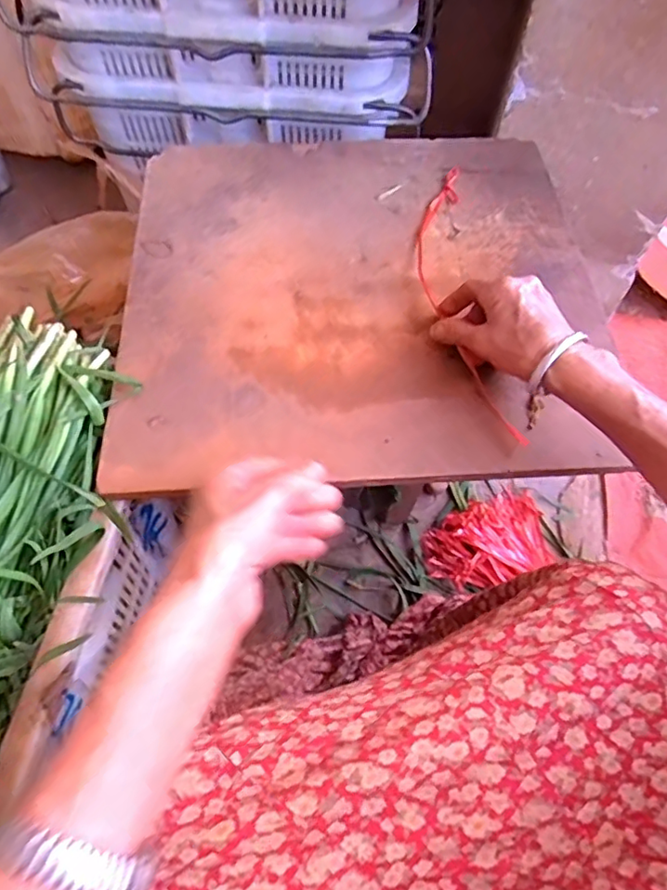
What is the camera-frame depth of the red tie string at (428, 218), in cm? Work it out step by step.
Opposite edges: (450, 168), (522, 446)
True size across the line of sight ≈ 27.3 cm
Apparent size = √((522 - 450)² + (446 - 168)²) = 287 px
Focal length ≈ 580 px
Depth = focal length × true size / apparent size = 580 × 27.3 / 287 = 55.2 cm
